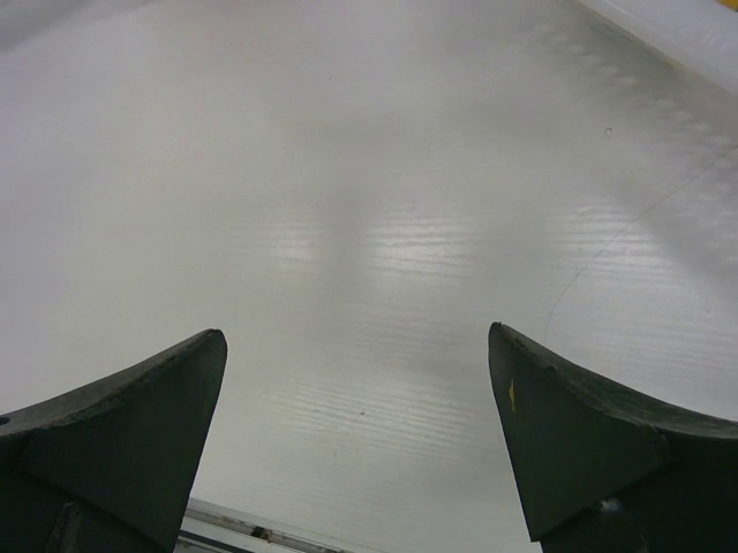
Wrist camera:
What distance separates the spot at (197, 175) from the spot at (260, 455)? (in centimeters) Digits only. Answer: 19.7
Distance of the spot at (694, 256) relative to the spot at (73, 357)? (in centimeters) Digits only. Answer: 42.4
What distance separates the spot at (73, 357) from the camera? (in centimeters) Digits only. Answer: 36.0
